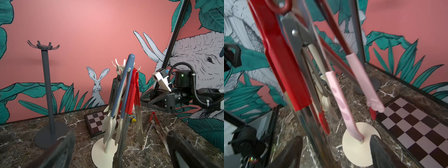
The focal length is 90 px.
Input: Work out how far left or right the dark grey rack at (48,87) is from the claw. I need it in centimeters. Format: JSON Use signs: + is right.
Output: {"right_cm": -28.4}
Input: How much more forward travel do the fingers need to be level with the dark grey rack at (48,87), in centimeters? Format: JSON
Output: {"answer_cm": 26.2}
